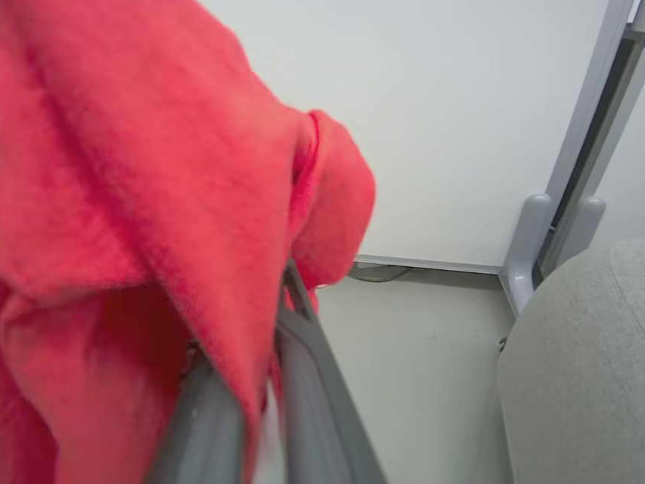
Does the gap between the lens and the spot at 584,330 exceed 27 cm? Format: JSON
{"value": true}
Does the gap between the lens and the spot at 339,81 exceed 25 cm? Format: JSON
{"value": true}
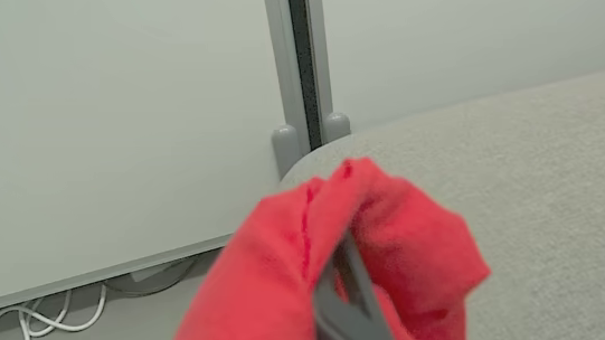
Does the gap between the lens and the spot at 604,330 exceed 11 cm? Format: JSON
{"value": true}
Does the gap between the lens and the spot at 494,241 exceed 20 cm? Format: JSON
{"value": true}
